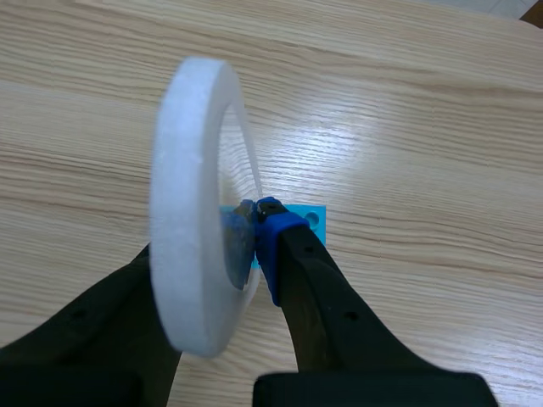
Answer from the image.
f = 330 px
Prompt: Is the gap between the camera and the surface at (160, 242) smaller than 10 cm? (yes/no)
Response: yes

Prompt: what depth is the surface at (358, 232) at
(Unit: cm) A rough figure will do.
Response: about 25 cm

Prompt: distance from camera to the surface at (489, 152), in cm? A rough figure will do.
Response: about 28 cm

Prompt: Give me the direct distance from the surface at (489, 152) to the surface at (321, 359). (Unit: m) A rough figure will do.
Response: about 0.29 m

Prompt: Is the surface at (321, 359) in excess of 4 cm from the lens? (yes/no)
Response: yes

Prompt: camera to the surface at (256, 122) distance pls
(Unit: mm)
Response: about 263 mm

